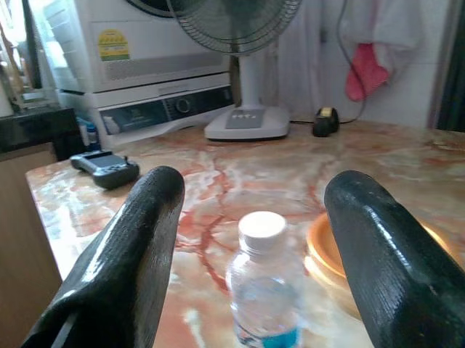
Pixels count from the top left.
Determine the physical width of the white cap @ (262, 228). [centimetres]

Approx. 2.5 centimetres.

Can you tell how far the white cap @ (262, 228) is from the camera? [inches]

Approx. 6.8 inches.

